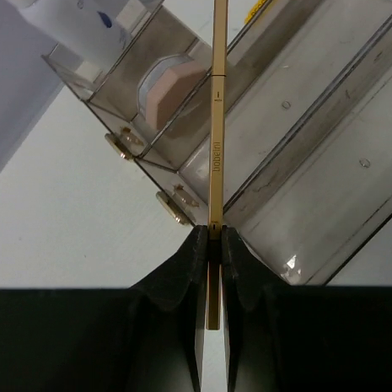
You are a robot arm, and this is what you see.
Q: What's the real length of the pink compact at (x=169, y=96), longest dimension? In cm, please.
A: approximately 6.0 cm
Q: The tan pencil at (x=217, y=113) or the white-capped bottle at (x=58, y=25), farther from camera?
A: the white-capped bottle
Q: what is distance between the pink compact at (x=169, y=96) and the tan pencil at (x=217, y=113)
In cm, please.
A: approximately 11.7 cm
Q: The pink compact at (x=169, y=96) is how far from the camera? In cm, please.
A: approximately 25.4 cm
